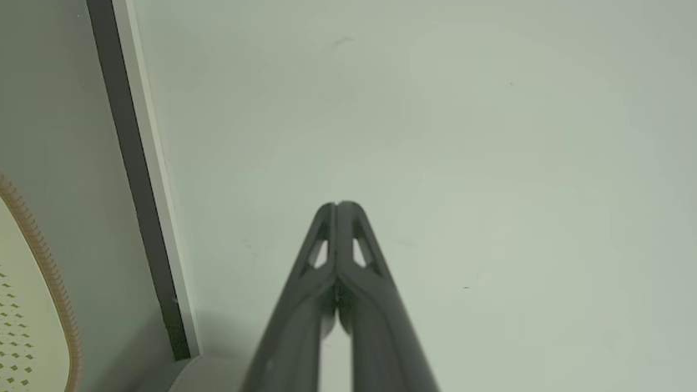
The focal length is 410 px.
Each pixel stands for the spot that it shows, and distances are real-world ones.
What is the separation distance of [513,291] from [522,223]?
7.1cm

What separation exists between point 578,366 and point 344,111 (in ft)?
1.106

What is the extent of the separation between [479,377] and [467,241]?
160mm

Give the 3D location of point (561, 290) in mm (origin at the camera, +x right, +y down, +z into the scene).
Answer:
(195, 87, 376)

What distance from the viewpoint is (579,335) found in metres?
0.388

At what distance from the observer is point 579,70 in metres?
0.315

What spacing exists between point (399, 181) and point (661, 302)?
25.5 centimetres

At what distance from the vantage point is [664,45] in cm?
30.2

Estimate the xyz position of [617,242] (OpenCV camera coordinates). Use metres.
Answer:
(0.229, 0.040, 0.350)

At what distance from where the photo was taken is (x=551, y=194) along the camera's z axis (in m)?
0.348

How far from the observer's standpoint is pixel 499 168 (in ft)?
1.148

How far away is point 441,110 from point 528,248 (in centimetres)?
14.8

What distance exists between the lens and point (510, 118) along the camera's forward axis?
1.094 ft

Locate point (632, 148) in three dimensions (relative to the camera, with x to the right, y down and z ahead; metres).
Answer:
(0.222, -0.037, 0.323)

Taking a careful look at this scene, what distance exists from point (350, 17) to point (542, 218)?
0.777ft

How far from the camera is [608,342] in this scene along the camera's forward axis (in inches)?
15.13

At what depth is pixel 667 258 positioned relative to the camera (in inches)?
13.63

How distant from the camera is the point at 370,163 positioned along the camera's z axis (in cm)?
37.3
